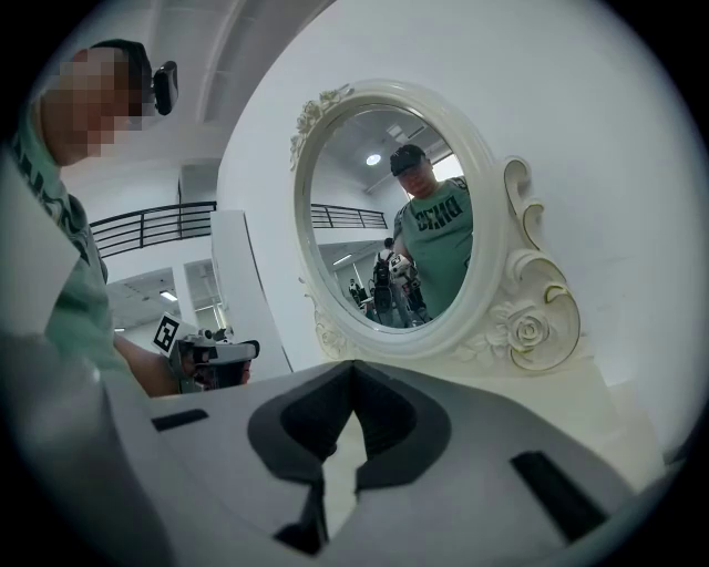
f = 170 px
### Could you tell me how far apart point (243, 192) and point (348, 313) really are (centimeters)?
approx. 125.1 cm

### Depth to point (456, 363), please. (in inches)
approx. 10.2 in

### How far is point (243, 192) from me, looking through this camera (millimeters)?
approx. 1030 mm

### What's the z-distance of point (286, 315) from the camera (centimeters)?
approx. 86.3 cm

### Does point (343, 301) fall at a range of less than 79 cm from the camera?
yes

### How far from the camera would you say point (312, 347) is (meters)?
approx. 0.728 m

